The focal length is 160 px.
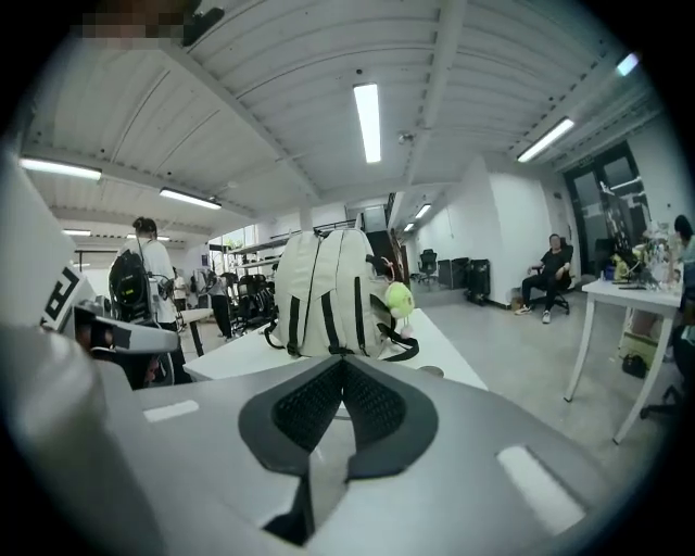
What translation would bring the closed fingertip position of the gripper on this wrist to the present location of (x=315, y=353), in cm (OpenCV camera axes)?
(-7.3, 15.7, 30.4)

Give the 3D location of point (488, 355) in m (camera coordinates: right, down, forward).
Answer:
(1.496, 0.842, 1.285)

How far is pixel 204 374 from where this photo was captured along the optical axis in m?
0.335

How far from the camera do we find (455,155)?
7.539 feet

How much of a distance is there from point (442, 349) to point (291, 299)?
42.2 cm

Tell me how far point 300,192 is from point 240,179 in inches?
51.73

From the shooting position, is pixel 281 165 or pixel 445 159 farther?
pixel 445 159

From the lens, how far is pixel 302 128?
1.658 metres

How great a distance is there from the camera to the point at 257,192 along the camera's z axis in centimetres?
298.5

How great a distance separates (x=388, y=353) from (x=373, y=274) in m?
0.211

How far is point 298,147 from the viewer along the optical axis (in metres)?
2.002

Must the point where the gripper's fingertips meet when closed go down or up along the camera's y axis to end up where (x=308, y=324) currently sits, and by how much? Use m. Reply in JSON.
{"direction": "down", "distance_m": 0.077}

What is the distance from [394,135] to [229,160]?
8.212 feet

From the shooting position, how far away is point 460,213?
3.116 meters

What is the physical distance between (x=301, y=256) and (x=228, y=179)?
311.8 centimetres

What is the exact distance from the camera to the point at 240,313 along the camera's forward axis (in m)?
2.731

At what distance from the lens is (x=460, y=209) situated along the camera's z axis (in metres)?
3.088

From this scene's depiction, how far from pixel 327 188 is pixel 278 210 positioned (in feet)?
4.259

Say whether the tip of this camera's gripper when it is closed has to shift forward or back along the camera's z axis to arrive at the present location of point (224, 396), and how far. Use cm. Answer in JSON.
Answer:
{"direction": "back", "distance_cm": 6.0}

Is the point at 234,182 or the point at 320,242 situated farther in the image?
the point at 234,182

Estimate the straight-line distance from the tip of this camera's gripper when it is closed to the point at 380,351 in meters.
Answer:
0.331

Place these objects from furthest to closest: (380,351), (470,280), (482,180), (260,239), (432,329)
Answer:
(260,239)
(470,280)
(482,180)
(432,329)
(380,351)

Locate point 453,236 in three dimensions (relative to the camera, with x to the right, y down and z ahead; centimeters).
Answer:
(269.0, -97.7, 358.3)

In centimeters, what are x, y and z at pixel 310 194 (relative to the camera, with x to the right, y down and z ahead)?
(-80.9, -184.9, 348.9)

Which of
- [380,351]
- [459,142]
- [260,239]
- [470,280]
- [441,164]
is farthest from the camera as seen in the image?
[260,239]

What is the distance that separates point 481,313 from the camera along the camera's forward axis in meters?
2.331

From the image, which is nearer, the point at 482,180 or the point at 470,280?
the point at 482,180
